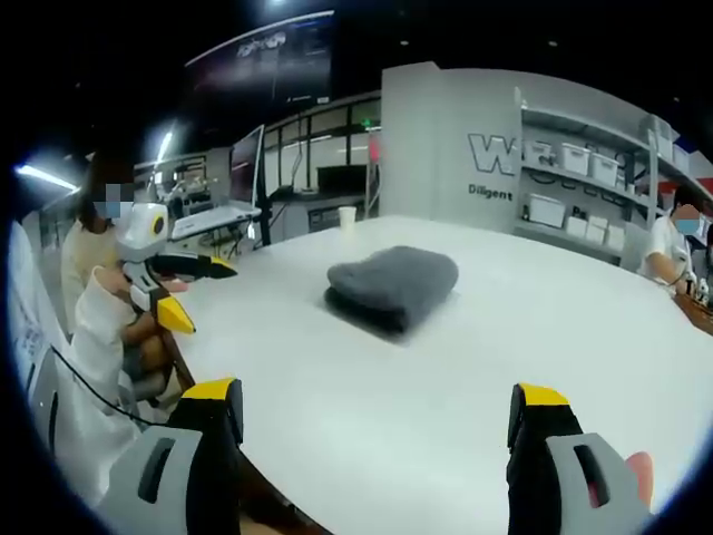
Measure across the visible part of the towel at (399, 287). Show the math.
Physical size ≈ 19.3 cm
Edges: (329, 270), (445, 299)
Size in the image = √((445 - 329)² + (299 - 270)²) = 120 px
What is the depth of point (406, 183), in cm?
278.4
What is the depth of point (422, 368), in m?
0.263
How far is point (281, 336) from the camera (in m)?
0.313
